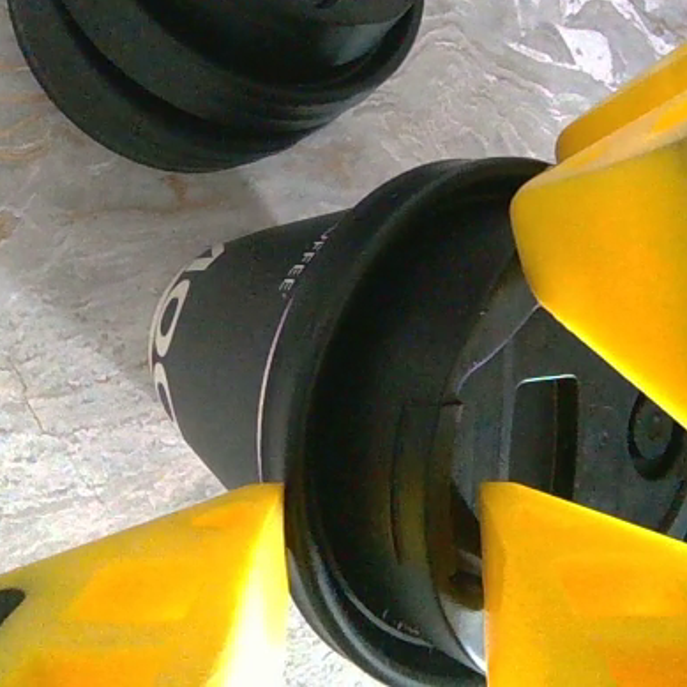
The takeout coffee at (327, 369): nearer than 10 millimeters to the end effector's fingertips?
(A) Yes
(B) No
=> B
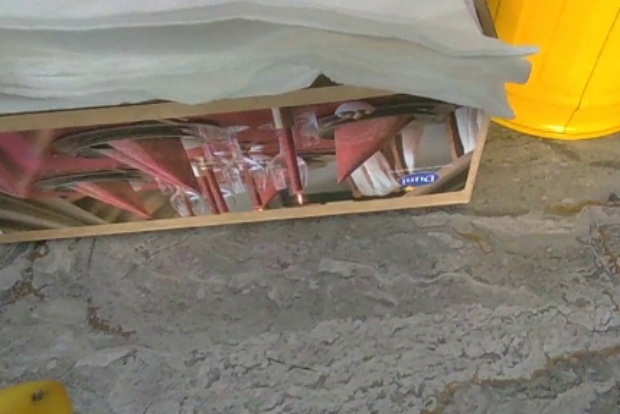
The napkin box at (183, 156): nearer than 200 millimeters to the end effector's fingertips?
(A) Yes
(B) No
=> A
